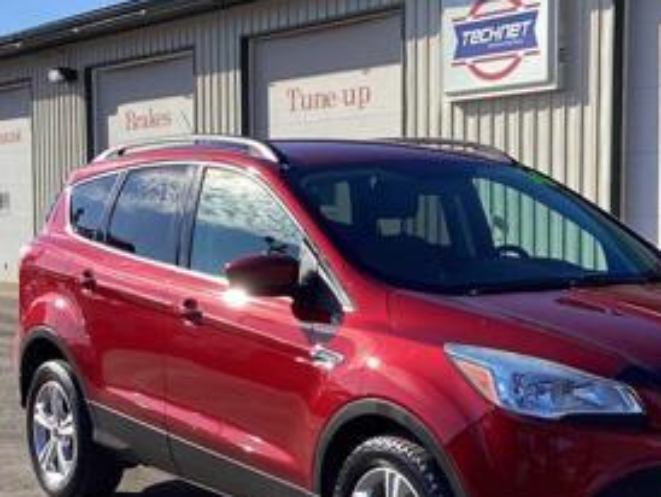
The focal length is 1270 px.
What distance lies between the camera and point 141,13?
2197 centimetres

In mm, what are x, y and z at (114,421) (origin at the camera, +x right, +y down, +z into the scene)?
(-1046, 841, 6231)

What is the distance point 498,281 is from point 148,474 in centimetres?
343

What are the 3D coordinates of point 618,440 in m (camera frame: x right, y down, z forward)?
(0.89, 0.59, 3.84)

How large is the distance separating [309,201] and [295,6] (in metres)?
14.0

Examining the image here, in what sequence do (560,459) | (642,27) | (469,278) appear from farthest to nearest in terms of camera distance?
(642,27)
(469,278)
(560,459)

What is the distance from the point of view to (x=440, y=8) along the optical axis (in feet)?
52.9

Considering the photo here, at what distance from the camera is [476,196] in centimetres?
565

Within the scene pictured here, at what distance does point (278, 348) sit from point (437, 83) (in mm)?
11561

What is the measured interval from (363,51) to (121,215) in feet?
38.2

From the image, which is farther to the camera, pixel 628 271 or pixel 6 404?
pixel 6 404

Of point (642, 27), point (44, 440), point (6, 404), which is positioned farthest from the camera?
point (642, 27)

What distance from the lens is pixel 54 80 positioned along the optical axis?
990 inches

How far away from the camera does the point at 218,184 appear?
5.73 metres

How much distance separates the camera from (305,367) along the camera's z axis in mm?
4805

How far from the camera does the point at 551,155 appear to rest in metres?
14.6

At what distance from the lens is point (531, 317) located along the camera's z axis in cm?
428

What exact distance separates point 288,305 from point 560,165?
10023 mm

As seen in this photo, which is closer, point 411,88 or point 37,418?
point 37,418

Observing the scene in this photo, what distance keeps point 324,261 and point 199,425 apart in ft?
3.55

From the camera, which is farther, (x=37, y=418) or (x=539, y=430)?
(x=37, y=418)

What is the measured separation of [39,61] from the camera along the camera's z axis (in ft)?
86.4

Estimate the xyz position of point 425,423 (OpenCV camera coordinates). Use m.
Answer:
(0.32, 0.58, 4.18)
